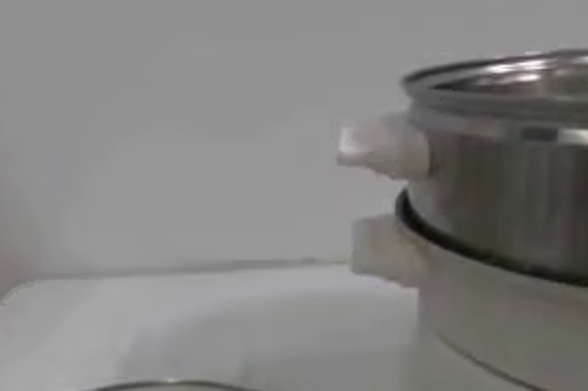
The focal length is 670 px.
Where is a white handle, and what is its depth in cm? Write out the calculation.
Pixel: (384, 144)
Opposite edges: (339, 146), (428, 146)
Size in pixels = 428 - 339 = 89 px
Actual size ≈ 4.5 cm
Distance = focal length · actual size / size in pixels = 670 · 4.5 / 89 = 33.9 cm
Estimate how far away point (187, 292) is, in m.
0.690
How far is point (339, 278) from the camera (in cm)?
68.9
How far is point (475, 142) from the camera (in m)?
0.289
